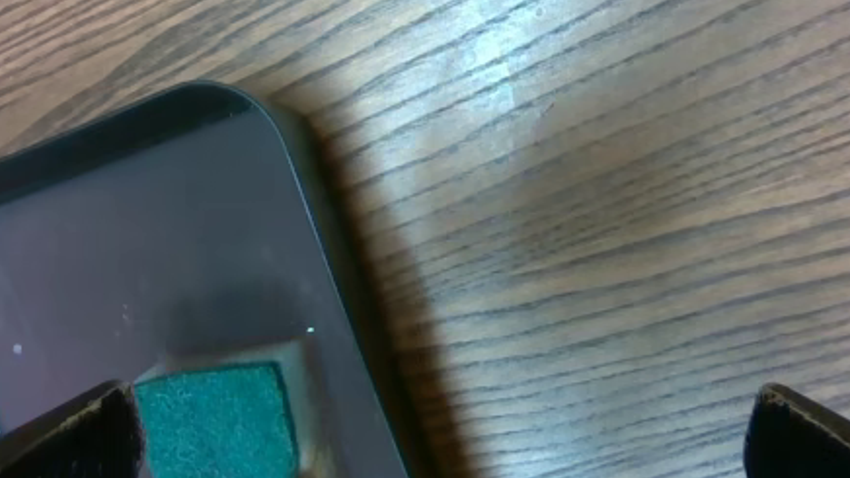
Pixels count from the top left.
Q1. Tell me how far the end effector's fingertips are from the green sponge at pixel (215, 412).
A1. 13.9 centimeters.

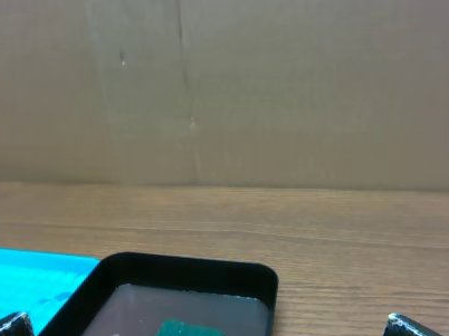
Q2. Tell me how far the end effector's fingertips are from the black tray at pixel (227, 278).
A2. 28.1 centimeters.

